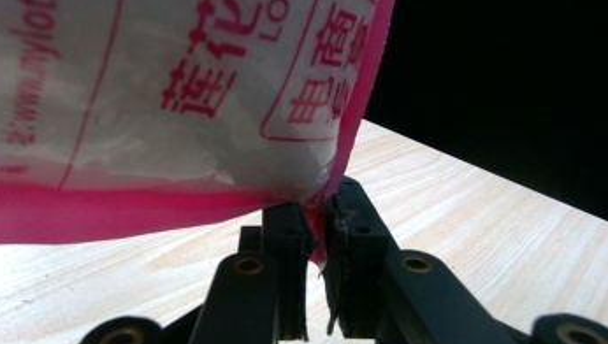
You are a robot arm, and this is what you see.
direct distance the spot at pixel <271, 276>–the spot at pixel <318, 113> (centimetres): 3.3
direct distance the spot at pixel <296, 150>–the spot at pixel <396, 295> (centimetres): 3.4
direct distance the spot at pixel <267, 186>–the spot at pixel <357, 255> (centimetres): 2.4
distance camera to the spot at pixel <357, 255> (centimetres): 7.6
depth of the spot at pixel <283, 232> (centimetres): 7.9
